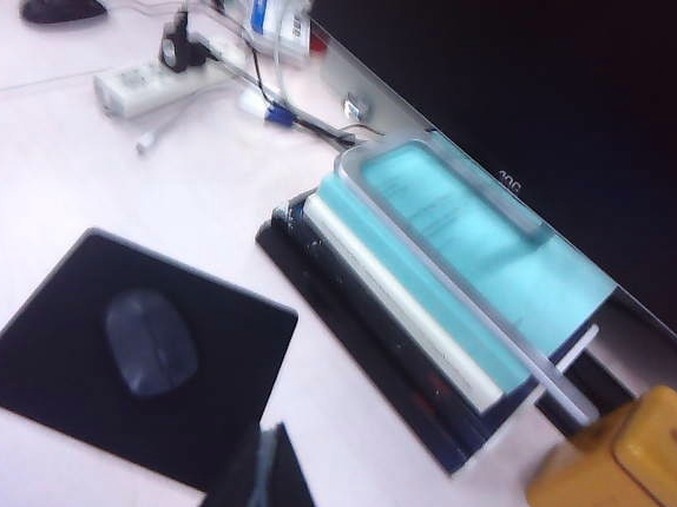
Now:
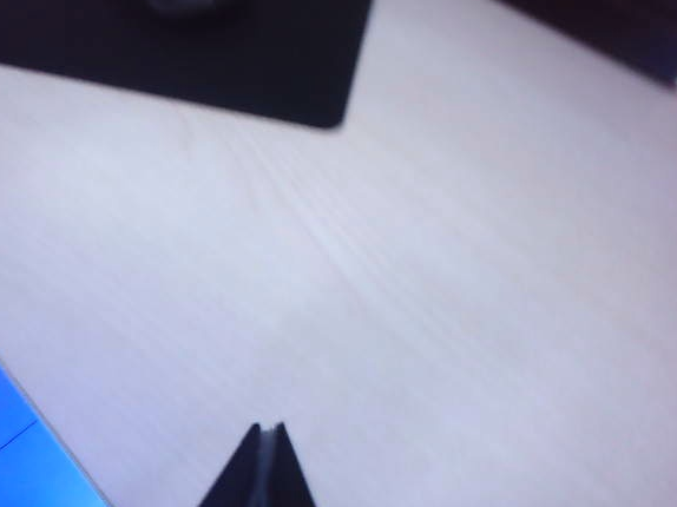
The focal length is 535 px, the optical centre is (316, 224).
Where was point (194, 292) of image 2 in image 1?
out of view
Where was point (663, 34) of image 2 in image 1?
[447, 447]
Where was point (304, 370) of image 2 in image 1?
out of view
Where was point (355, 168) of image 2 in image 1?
out of view
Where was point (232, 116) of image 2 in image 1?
[165, 482]
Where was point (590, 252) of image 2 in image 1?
out of view
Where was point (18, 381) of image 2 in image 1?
out of view
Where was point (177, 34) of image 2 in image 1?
[144, 397]
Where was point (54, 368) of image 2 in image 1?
out of view
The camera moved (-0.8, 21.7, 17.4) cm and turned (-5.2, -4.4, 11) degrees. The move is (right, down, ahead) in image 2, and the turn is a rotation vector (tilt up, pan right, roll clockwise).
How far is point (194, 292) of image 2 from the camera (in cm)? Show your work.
Same point in image 1: out of view, so can't triangulate
Depth ~ 18.6 cm
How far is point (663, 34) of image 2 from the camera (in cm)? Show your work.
Same point in image 1: (447, 447)
Lens distortion: small
Corrected for the turn = (447, 447) rotated by (5.2, 4.4, -11) degrees = (522, 365)
Shift in y = 365 - 34 = 331 px
Pixels from centre = 365 - 224 = 141 px
Depth = (focal length * move down - pixels from centre * move ahead) / shift = (535 * 21.7 - 141 * 17.4) / 331 = (11609.5 - 2453.4) / 331 = 9156.1 / 331 = 27.7 cm
